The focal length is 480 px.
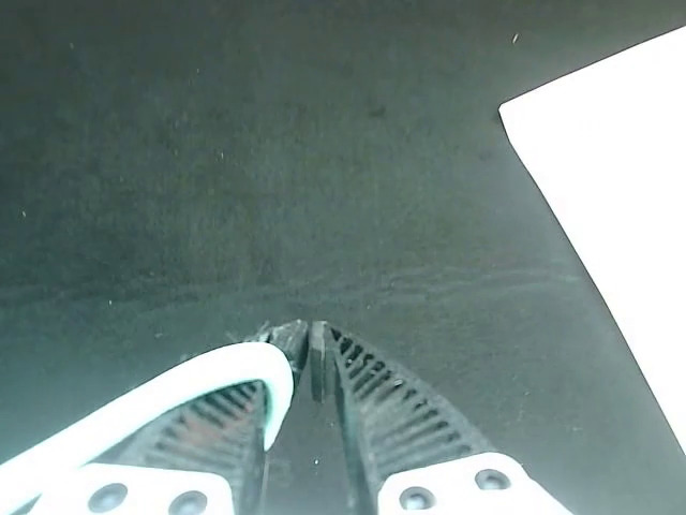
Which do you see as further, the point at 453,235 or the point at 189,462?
the point at 453,235

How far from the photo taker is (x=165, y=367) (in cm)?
20.5

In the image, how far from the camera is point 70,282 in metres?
0.203

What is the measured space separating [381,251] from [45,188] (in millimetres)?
149

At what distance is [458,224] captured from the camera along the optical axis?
242 mm

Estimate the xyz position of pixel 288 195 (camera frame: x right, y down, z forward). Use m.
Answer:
(-0.031, -0.029, 0.227)

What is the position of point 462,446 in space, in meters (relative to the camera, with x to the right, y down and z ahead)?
(0.019, 0.034, 0.087)

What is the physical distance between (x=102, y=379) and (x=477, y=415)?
16.6cm

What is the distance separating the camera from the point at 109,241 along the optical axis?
209mm

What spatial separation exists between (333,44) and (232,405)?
202 millimetres

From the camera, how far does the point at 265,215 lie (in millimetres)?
223

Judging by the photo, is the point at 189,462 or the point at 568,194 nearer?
the point at 189,462

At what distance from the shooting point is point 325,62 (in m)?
0.242

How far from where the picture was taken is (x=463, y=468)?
0.258 feet

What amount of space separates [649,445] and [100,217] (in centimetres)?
28.2

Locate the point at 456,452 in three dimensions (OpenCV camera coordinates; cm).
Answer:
(1.8, 3.4, 8.5)

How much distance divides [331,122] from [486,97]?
8.5 centimetres

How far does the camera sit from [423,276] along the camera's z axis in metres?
0.234

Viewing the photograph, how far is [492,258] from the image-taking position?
9.56 inches

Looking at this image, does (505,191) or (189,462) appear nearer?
(189,462)

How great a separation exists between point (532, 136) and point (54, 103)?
9.11 inches
